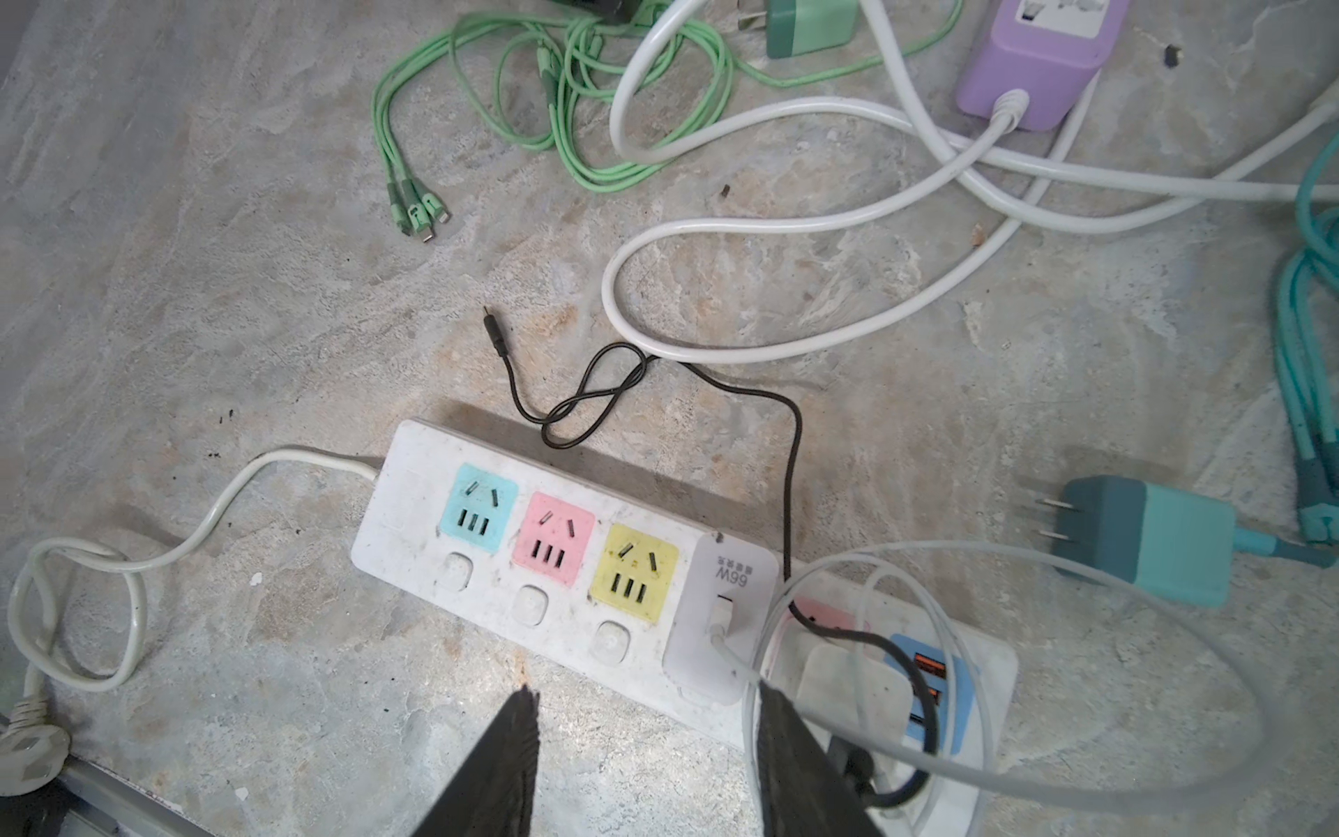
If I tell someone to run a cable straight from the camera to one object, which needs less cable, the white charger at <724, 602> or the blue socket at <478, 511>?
The white charger
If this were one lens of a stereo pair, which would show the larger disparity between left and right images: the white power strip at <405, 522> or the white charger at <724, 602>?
The white charger
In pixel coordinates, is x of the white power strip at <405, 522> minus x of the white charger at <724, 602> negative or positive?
Negative
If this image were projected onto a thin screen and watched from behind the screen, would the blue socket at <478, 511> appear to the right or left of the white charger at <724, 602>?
Right
